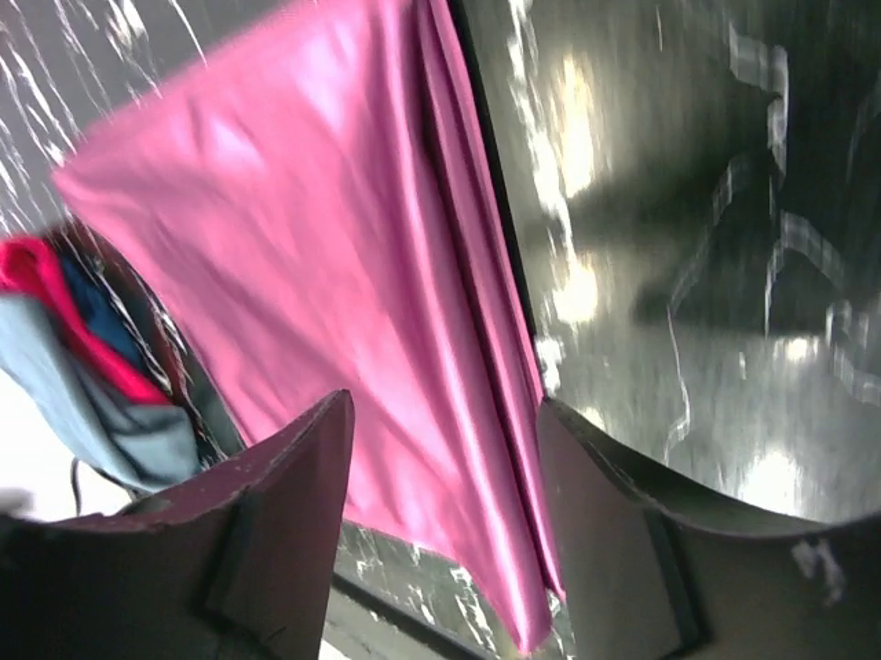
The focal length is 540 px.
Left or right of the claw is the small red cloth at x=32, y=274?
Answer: Confirmed: left.
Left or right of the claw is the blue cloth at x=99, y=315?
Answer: Confirmed: left.
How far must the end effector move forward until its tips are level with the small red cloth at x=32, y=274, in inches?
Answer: Roughly 7.9 inches ahead of the tips.
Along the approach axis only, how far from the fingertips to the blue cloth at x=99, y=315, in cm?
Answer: 18.3 centimetres or so.
